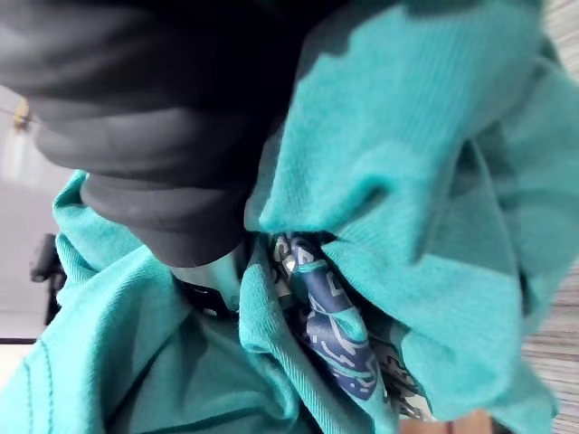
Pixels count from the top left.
From where the camera stands, is pixel (559, 87) or pixel (198, 408) closer? Answer in JSON.
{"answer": "pixel (559, 87)"}
In this picture, how far from the camera is pixel (545, 127) (mm)? Answer in JSON.
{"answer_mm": 60}
Judging by depth only, is pixel (112, 113) nearer to the viewer than pixel (33, 358)? Answer in JSON.
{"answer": true}
